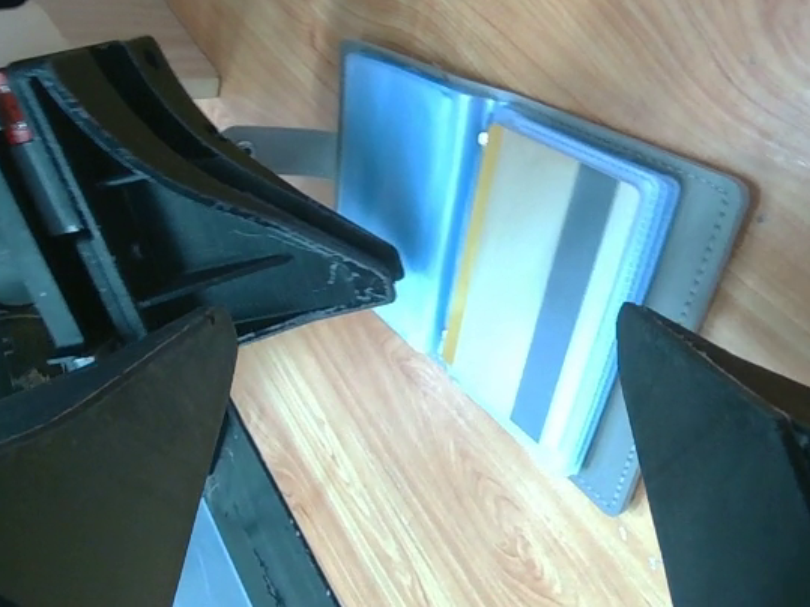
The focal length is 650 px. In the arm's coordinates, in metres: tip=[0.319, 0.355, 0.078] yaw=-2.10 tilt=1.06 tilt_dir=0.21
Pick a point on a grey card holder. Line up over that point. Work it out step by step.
Grey card holder: at (411, 164)
Spot straight below the gripper: (545, 285)
Offset right in the image ≈ -0.059 m
Offset up in the image ≈ 0.032 m
Image right, in the arm's axes = (cos(yaw), sin(yaw)) = (cos(-2.10), sin(-2.10)) = (-0.505, -0.863)
Image up, in the arm's axes = (-sin(yaw), cos(yaw)) = (0.863, -0.505)
Move = offset right * image right + offset up * image up = -0.059 * (-0.505, -0.863) + 0.032 * (0.863, -0.505) = (0.057, 0.035) m
New position = tip + move = (0.319, 0.355) + (0.057, 0.035) = (0.376, 0.390) m
Distance to move = sqrt(0.057^2 + 0.035^2) = 0.067 m
Lined up before moving (within 0.02 m)? 0.067 >= 0.02, so no
